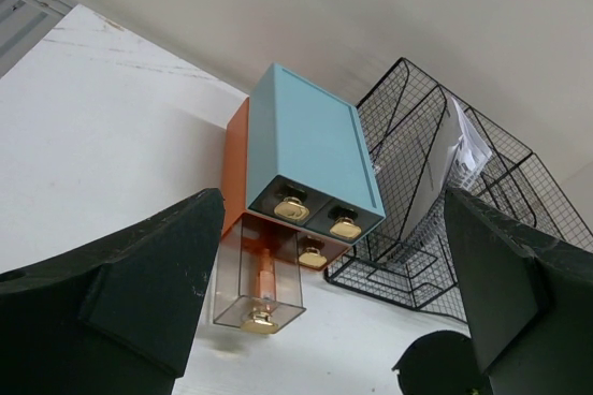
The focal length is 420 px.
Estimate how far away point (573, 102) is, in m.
0.906
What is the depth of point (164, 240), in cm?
10.2
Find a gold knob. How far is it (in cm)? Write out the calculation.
Pixel: (345, 228)
Opposite edges: (334, 223), (360, 232)
Size in pixels = sqrt((360 - 334)^2 + (232 - 223)^2) = 28 px
Physical size ≈ 3.5 cm
Distance from the camera = focal length * physical size / size in pixels = 420 * 3.5 / 28 = 52.5 cm
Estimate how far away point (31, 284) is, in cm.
6.6
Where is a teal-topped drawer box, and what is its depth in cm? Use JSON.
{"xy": [312, 177], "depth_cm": 49.0}
